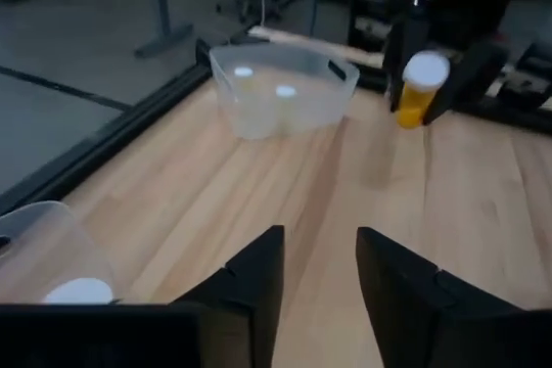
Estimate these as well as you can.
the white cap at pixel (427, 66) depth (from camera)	21.6 cm
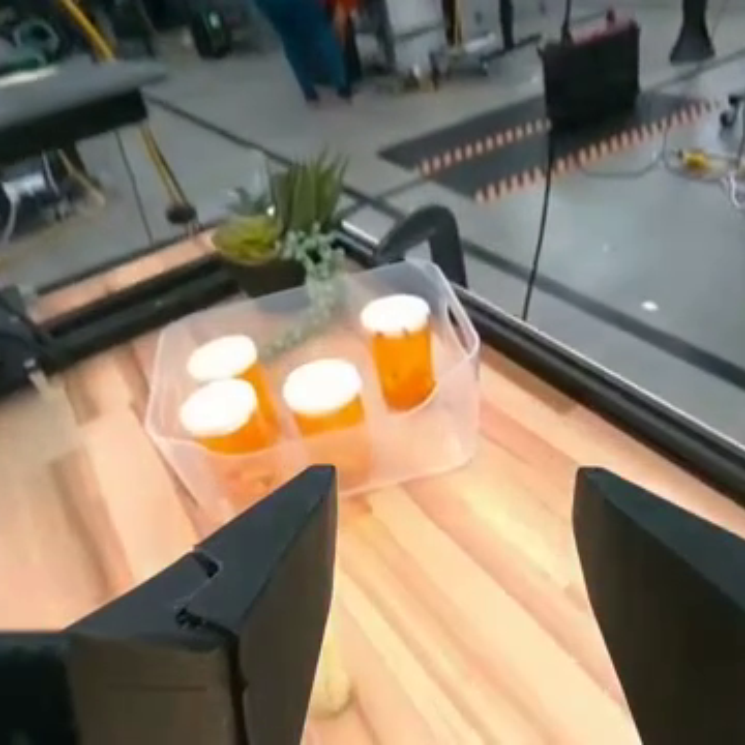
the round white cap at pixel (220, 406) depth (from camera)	39.9 cm
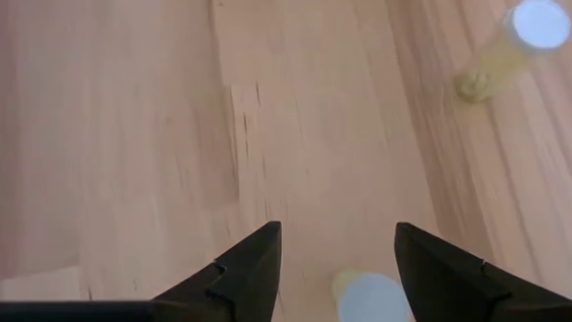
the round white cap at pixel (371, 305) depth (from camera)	11.9 cm
